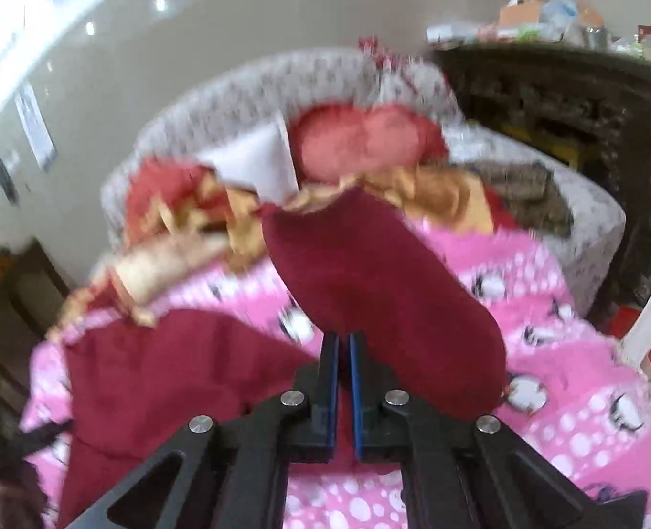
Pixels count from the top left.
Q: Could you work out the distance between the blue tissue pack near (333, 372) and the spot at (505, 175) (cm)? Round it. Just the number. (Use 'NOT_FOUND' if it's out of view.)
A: NOT_FOUND
